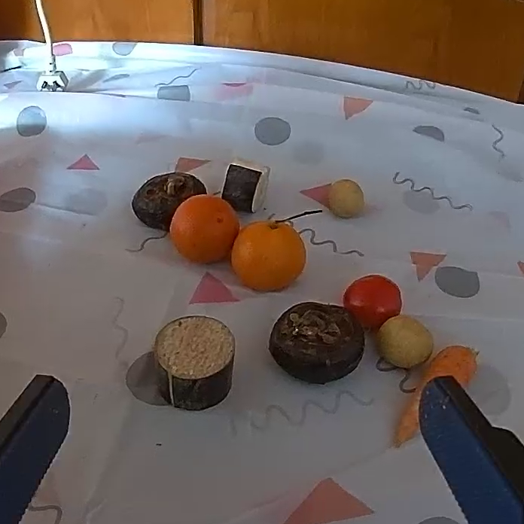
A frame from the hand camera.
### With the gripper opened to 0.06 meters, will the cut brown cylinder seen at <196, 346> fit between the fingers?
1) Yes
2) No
1) Yes

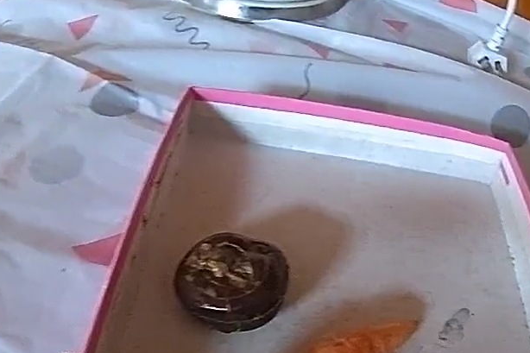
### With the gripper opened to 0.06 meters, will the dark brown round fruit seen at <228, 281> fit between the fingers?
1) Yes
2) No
1) Yes

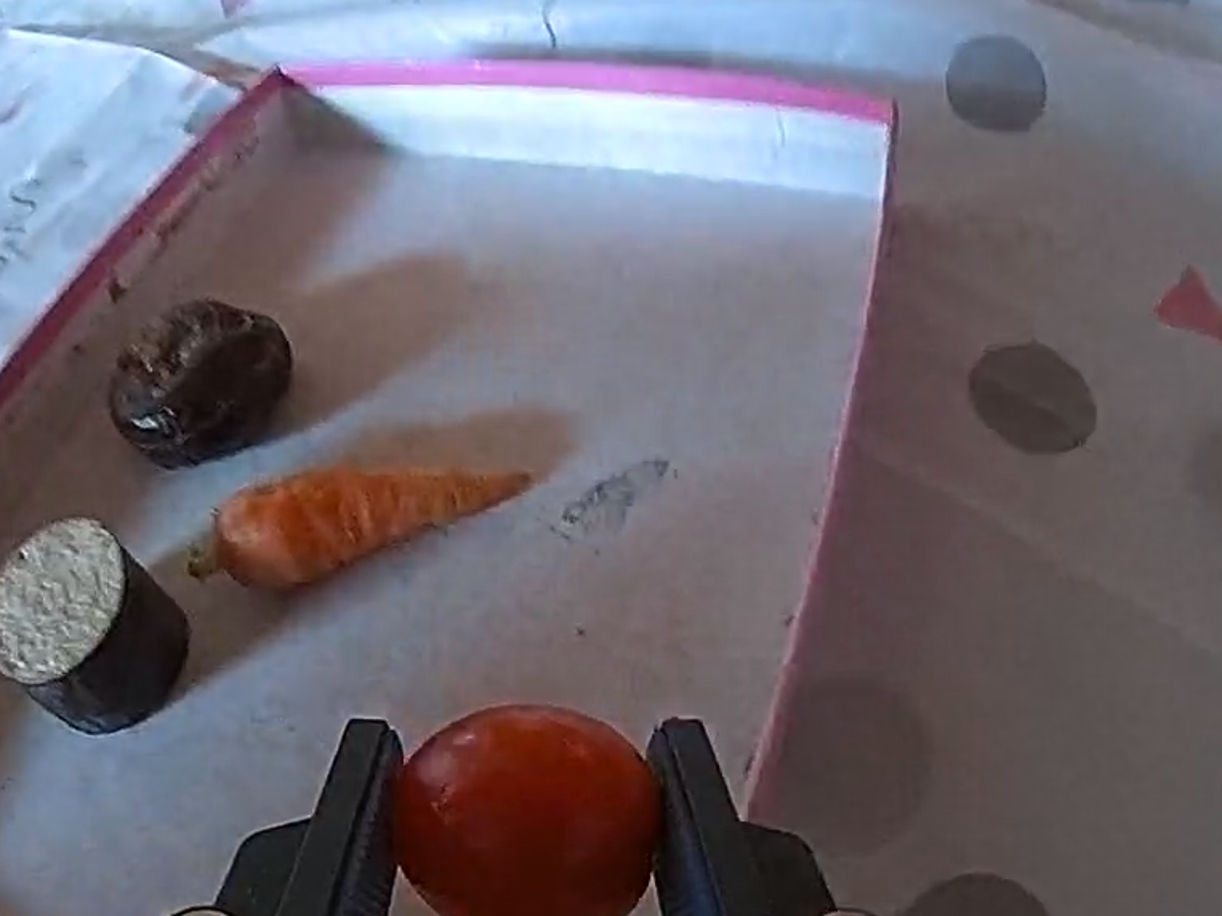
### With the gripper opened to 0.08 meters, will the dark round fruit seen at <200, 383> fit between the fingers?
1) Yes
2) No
1) Yes

